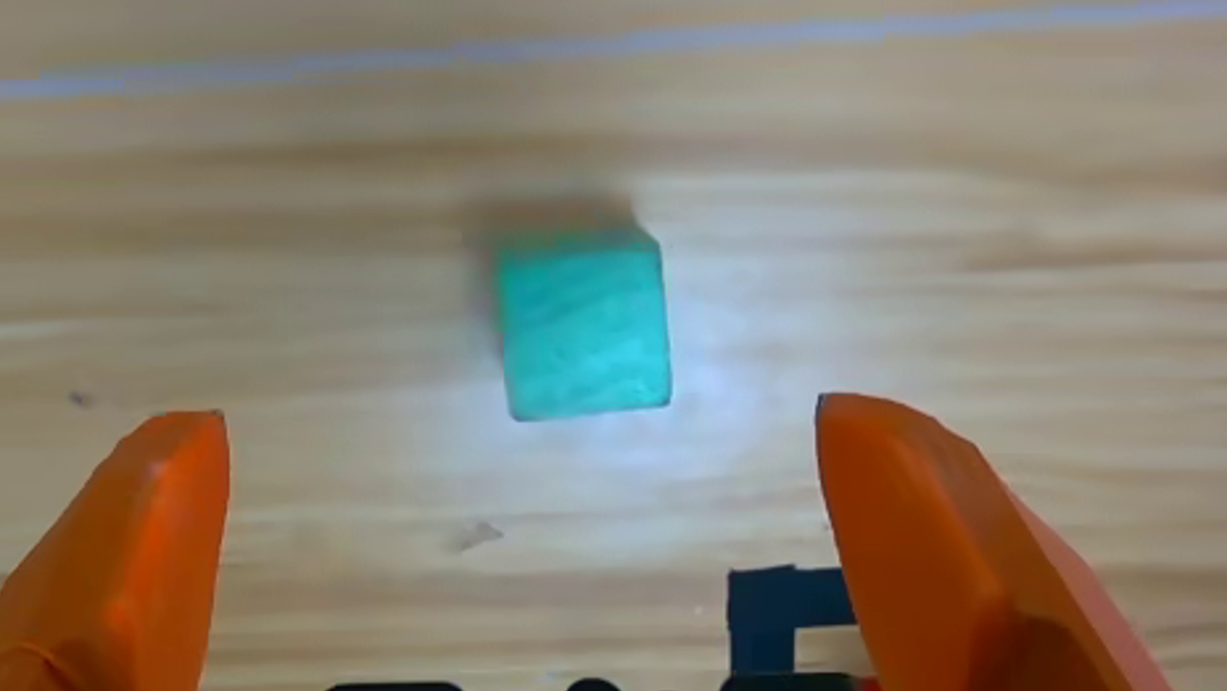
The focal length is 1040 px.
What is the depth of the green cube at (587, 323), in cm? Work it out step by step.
Real size ≈ 3.9 cm
Edge pixels: (502, 331), (665, 317)
Apparent size = √((665 − 502)² + (331 − 317)²) = 164 px
Depth = focal length × real size ÷ apparent size = 1040 × 3.9 ÷ 164 = 24.7 cm
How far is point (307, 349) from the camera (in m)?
0.296
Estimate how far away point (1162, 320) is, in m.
0.285
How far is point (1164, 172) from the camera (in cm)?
27.3
